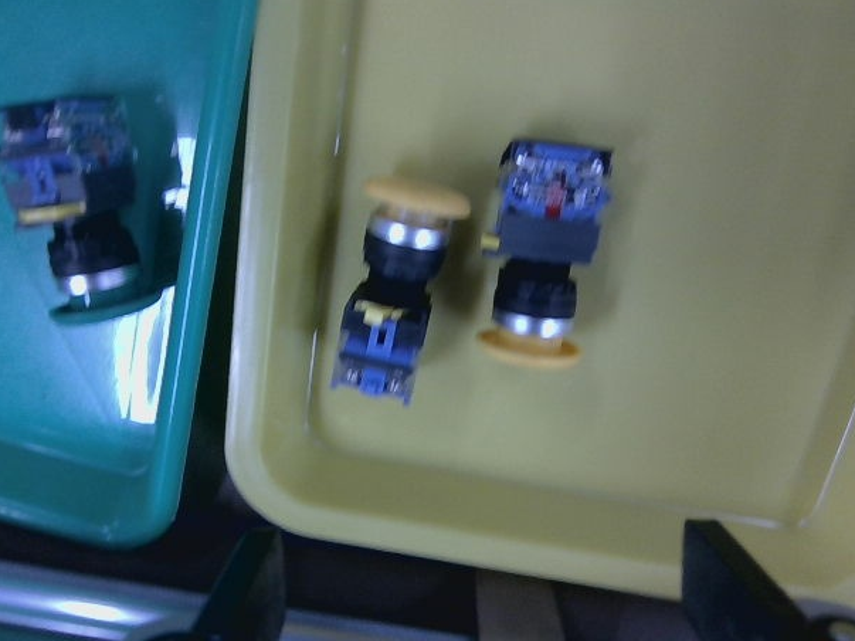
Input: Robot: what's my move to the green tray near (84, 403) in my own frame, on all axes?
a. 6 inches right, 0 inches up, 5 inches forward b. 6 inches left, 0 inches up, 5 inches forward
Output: b. 6 inches left, 0 inches up, 5 inches forward
